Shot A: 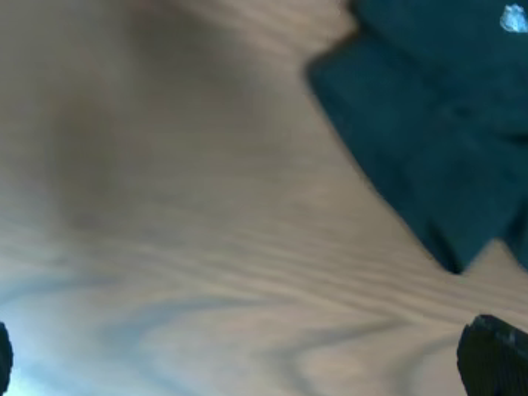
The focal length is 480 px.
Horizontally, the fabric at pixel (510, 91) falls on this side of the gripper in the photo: right
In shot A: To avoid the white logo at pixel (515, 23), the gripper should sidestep left.
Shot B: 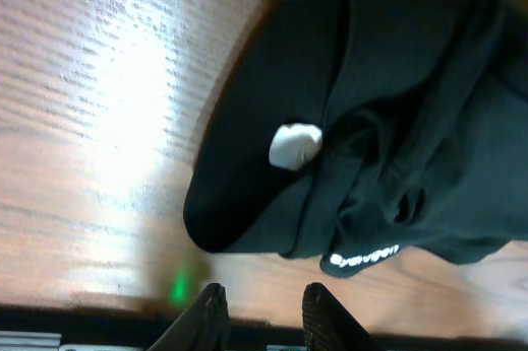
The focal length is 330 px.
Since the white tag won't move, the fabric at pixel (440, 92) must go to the left in the image to meet it.
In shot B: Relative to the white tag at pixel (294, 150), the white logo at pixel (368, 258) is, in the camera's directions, 5 cm right, 7 cm down and 4 cm forward.
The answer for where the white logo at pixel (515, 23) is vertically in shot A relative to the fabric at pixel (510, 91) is up.
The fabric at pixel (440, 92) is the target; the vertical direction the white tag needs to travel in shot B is up.
